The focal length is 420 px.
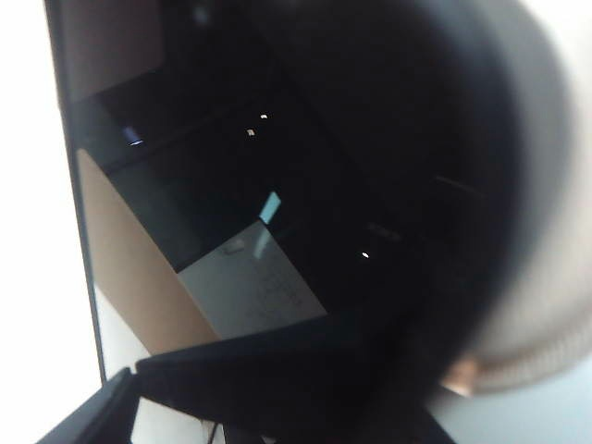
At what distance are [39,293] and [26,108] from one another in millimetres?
104

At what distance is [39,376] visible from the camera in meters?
0.225

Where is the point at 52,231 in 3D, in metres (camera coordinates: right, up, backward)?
(-0.128, -0.006, -0.218)

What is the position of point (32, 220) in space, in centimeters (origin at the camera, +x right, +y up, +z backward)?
(-14.7, 0.0, -23.1)

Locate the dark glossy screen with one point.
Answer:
(232, 185)

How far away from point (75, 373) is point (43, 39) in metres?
0.175

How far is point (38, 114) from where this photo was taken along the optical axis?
22.9cm

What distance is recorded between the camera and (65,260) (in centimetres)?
21.0

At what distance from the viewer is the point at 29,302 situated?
0.763 feet

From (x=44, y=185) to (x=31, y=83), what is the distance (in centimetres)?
6.1

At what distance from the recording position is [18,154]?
243 millimetres

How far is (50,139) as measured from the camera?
8.67 inches

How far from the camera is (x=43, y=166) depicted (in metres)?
0.224

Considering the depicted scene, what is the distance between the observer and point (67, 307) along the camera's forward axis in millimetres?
208

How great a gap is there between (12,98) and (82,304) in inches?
5.59
